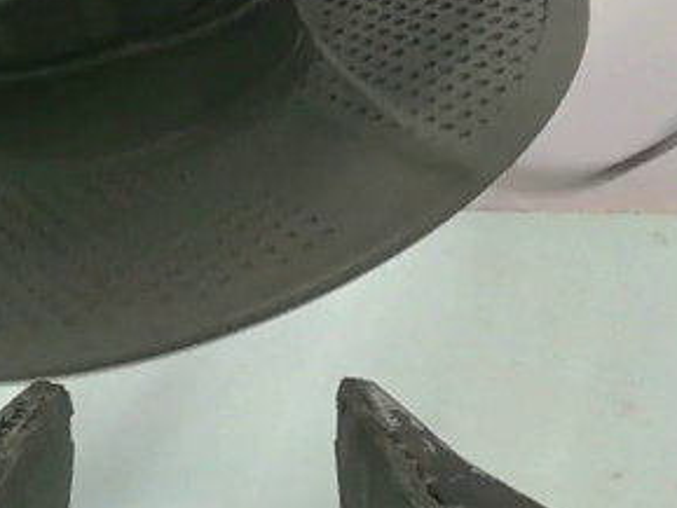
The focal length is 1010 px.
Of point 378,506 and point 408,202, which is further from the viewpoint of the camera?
point 408,202

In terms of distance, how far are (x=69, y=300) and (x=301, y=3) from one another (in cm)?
9.3

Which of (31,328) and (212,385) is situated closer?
(31,328)

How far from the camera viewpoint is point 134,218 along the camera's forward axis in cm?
17.9

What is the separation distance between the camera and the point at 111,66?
0.614 ft

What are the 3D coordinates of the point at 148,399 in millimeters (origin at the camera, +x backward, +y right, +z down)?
(-637, -123, 94)

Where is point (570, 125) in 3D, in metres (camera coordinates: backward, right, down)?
(-0.725, 0.156, -0.088)

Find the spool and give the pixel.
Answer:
(97, 76)

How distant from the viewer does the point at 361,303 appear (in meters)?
0.69

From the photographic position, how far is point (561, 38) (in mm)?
199

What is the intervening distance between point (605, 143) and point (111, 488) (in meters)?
0.41

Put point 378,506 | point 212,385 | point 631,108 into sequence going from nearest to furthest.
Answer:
1. point 378,506
2. point 212,385
3. point 631,108

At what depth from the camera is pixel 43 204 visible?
18.8cm

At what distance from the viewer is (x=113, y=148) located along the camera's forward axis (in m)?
0.20

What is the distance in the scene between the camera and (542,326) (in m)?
0.63

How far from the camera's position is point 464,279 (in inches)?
27.17

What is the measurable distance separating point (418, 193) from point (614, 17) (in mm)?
548

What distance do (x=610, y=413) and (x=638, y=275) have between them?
5.16 inches
